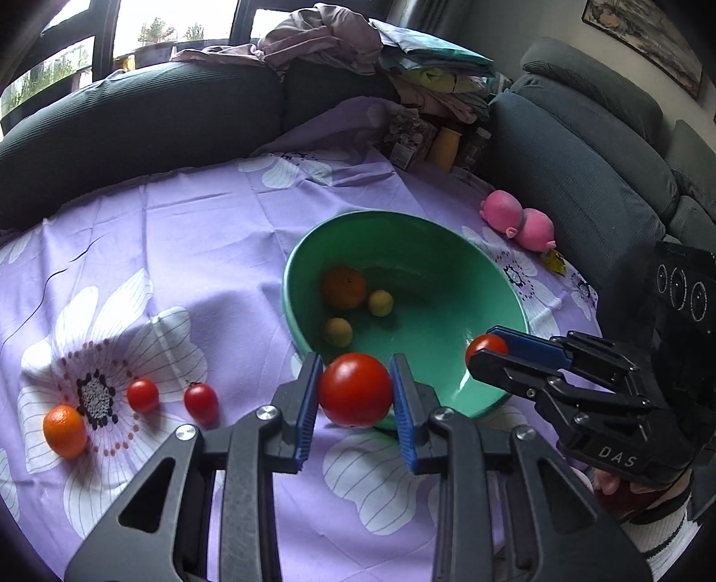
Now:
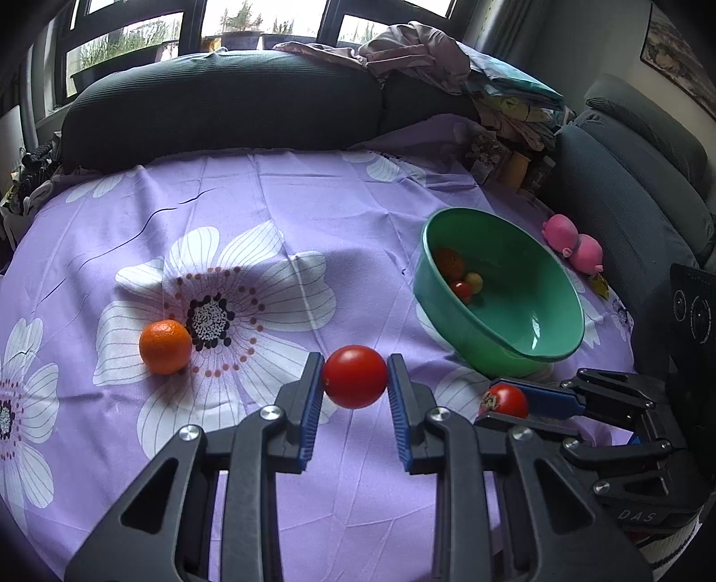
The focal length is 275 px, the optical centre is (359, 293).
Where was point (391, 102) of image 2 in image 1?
[294, 94]
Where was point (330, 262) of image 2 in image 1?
[194, 317]
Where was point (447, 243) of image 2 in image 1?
[341, 258]
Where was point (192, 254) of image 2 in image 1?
[72, 327]
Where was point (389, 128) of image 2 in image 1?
[293, 123]
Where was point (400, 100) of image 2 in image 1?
[303, 91]
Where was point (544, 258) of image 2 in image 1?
[469, 253]
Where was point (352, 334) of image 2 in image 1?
[227, 400]
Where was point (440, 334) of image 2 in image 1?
hidden
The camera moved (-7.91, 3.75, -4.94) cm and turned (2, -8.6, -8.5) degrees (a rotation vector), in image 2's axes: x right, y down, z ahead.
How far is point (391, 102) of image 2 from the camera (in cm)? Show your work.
In image 1: (294, 94)
Lens distortion: too large to triangulate
Estimated depth ~ 51.8 cm
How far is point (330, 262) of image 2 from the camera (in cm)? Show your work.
In image 1: (194, 317)
Lens distortion: too large to triangulate
Estimated depth ~ 26.3 cm
